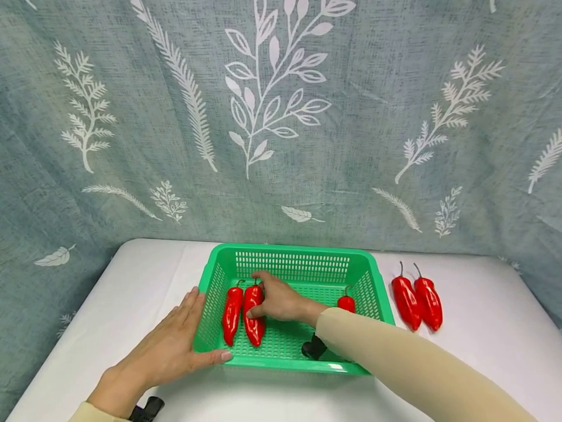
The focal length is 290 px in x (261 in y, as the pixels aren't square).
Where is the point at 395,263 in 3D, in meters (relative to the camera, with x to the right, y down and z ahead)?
(0.288, 0.146, 0.743)

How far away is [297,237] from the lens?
718 mm

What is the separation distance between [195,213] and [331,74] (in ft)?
1.472

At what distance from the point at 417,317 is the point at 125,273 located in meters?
0.657

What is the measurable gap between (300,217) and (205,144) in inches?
10.51

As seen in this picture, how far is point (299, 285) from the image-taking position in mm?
673

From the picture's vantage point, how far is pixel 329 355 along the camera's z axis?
0.479m

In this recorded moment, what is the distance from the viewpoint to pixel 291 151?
21.31 inches

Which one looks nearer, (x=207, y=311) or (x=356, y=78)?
(x=356, y=78)

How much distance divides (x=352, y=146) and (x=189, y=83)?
29.5 centimetres

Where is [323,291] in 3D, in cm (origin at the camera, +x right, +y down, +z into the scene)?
(9.5, 20.0, 65.3)

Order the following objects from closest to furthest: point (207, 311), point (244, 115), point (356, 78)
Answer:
point (356, 78) < point (244, 115) < point (207, 311)

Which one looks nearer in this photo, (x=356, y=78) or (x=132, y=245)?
(x=356, y=78)

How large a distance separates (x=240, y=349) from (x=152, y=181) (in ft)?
1.372

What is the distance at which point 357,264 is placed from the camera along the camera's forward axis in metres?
0.630

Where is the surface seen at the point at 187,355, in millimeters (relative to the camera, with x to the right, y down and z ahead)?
(-137, 235, 420)

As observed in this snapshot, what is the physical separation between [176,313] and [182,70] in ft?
1.405

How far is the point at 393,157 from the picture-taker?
1.687 ft

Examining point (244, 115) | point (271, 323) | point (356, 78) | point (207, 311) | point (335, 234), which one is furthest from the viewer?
point (335, 234)

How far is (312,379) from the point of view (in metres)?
0.515

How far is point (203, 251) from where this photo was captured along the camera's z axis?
2.487 ft

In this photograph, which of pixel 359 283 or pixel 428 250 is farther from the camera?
pixel 428 250

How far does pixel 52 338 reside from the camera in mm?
573
